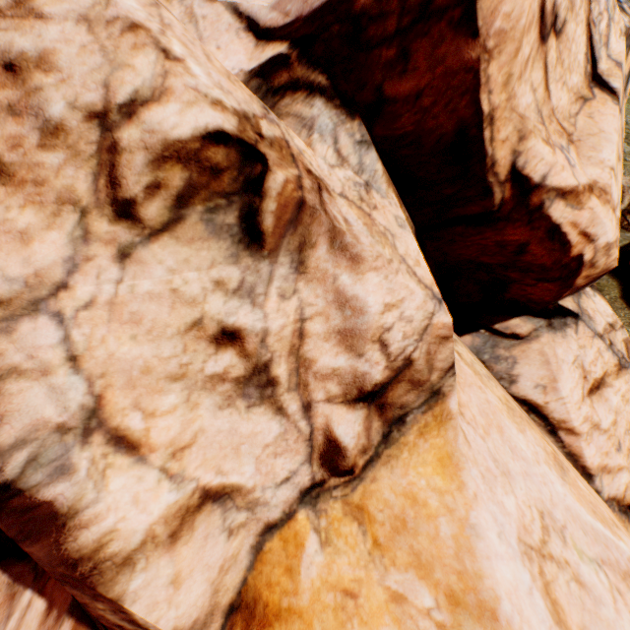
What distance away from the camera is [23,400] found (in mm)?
3572

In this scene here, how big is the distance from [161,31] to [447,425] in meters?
6.87

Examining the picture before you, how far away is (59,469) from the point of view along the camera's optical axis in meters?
3.63

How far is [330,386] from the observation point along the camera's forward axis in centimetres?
490

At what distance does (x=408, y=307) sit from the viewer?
5.18 m

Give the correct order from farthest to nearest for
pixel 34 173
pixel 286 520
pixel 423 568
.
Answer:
pixel 286 520 > pixel 423 568 > pixel 34 173

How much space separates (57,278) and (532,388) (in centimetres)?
1051

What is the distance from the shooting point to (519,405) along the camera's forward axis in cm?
876

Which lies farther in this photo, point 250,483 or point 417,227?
point 417,227

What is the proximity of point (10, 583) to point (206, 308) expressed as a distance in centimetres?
855

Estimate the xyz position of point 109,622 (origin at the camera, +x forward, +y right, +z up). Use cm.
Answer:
(418, -272, -408)

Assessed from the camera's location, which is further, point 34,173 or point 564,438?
point 564,438

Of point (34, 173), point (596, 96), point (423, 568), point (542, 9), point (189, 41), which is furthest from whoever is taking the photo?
point (596, 96)

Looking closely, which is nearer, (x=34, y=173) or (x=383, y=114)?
(x=34, y=173)

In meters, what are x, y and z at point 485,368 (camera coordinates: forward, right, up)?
(8.64, 4.68, -1.47)

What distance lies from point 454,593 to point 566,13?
418 inches

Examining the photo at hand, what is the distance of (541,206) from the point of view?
6.54 metres

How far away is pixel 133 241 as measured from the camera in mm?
3742

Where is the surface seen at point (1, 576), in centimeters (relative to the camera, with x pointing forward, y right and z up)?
(716, -713, -594)

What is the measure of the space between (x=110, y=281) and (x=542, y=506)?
24.2 ft

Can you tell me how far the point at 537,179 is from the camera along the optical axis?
20.7 feet

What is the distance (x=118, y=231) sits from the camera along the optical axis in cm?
365

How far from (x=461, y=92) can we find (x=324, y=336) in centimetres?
460
